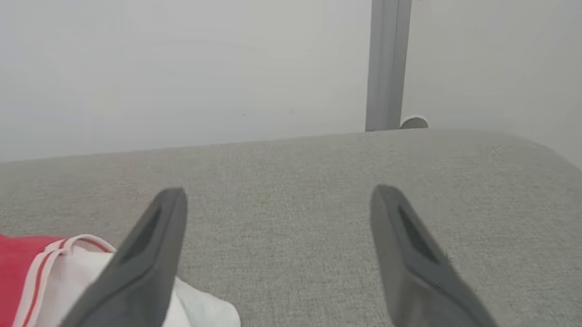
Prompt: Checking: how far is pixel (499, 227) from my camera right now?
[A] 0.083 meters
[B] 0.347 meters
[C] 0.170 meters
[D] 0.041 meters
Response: [B] 0.347 meters

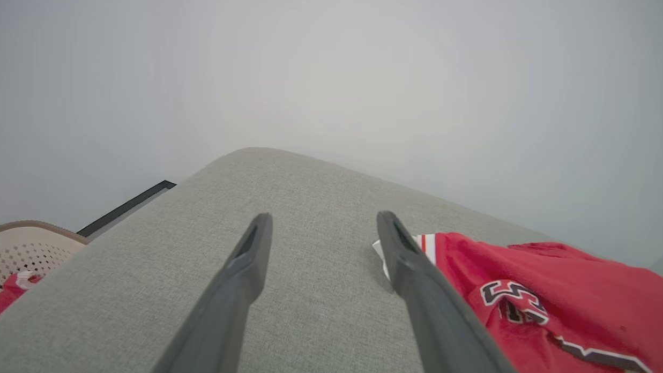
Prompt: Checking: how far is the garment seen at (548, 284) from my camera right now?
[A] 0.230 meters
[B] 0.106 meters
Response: [A] 0.230 meters

